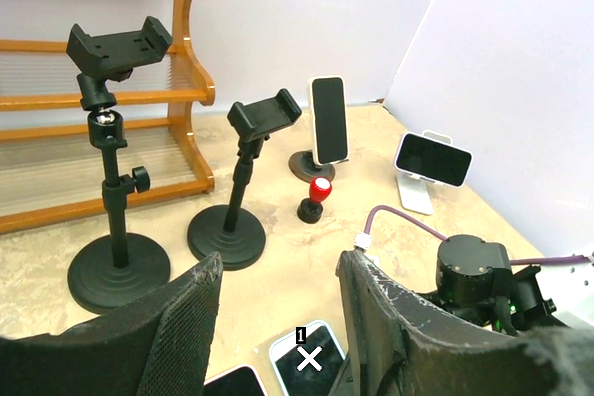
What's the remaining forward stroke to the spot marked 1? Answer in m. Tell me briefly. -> 0.066 meters forward.
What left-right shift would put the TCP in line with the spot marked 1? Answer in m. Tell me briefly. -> Estimate: 0.010 meters right.
